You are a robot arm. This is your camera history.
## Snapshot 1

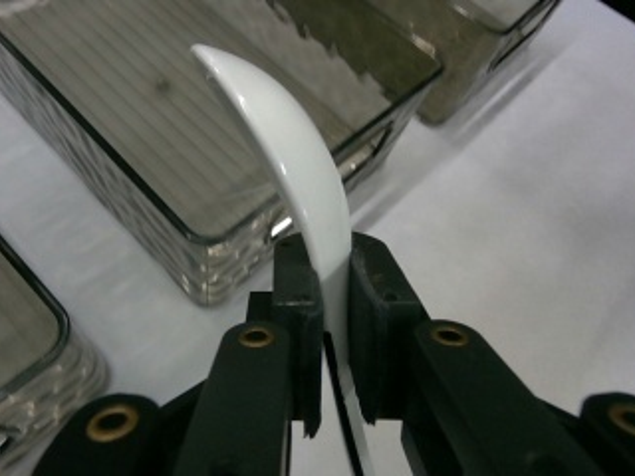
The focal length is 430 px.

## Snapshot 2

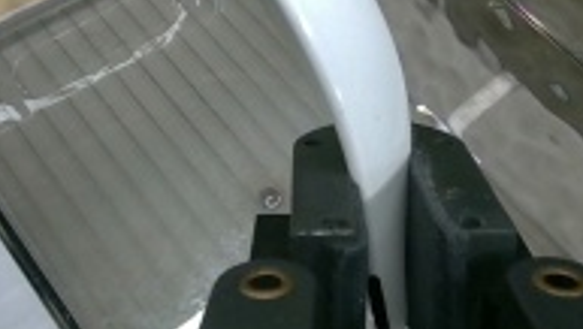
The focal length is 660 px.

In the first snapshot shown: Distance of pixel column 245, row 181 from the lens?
24.3 cm
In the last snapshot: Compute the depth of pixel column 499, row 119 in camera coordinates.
24.6 cm
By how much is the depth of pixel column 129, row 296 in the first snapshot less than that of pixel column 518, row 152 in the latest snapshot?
3.6 cm
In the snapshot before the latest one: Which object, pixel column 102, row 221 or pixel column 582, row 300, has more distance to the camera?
pixel column 582, row 300
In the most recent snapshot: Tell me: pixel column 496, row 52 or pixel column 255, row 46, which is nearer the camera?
pixel column 496, row 52
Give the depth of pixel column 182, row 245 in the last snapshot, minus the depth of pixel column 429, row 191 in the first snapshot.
-4.3 cm
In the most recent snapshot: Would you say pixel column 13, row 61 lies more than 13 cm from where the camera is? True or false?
true
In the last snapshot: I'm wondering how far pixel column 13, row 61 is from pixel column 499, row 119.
18.8 cm
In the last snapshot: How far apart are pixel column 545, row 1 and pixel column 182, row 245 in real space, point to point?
15.6 cm
